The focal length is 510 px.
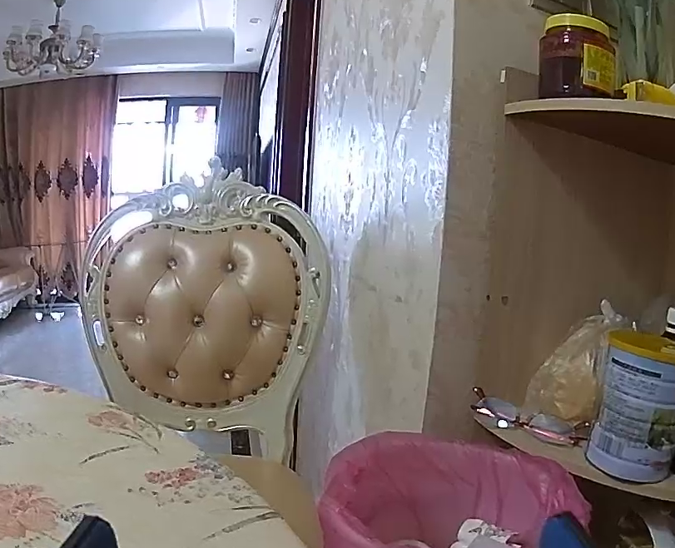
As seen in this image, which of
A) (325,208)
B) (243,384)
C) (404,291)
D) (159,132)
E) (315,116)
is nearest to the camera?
(404,291)

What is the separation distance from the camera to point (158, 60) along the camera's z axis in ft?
14.581

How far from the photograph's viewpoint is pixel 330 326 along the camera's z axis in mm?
1175

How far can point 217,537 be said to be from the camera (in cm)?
34.8

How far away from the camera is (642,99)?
40.7 centimetres

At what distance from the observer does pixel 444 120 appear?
0.580 meters

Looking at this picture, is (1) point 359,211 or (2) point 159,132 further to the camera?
(2) point 159,132

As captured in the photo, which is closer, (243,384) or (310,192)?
(243,384)

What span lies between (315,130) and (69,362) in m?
2.677

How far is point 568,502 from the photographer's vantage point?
1.274 feet

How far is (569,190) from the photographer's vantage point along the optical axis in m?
0.575

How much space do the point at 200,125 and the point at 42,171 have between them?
1.815 meters

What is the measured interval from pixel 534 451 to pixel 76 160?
5.625 meters

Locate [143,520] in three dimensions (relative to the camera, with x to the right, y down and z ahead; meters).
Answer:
(-0.160, 0.195, 0.361)

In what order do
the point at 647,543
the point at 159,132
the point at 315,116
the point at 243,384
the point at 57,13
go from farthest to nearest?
the point at 159,132 → the point at 57,13 → the point at 315,116 → the point at 243,384 → the point at 647,543

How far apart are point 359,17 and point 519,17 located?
52.5 cm

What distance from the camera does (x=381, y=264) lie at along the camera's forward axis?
2.655 ft

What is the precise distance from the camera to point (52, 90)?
15.849 feet

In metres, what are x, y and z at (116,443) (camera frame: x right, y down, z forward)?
(-0.241, 0.175, 0.494)

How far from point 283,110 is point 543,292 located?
211.1cm

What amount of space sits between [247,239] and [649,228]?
0.777m

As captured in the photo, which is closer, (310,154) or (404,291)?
(404,291)

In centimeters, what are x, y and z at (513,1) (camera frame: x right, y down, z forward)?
(21.5, -35.5, 55.6)
